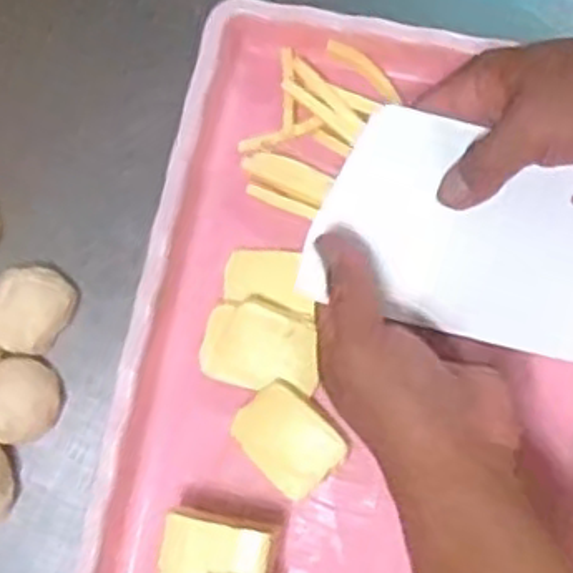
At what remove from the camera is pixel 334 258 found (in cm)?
43.3

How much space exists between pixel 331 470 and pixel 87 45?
31.3cm

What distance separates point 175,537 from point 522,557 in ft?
0.65

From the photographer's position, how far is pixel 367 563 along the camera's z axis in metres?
0.53

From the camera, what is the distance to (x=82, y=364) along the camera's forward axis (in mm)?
570

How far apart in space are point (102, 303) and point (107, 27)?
0.18 m

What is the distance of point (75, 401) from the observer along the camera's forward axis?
0.56 metres

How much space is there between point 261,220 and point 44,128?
16.0cm

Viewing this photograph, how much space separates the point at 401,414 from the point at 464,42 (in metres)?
0.24

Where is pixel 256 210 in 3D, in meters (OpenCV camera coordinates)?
(-0.017, -0.046, 0.560)

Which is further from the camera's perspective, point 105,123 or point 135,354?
point 105,123

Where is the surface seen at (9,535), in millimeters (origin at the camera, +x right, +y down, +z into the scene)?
(-157, 142, 564)

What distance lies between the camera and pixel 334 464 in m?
0.53

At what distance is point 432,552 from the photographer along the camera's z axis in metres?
0.37

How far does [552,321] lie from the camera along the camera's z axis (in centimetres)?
45.9

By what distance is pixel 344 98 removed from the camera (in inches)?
21.84

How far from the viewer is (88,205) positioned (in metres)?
0.60

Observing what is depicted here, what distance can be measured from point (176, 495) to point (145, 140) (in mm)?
226

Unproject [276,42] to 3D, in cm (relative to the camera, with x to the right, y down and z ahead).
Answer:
(-0.6, -15.0, 56.7)
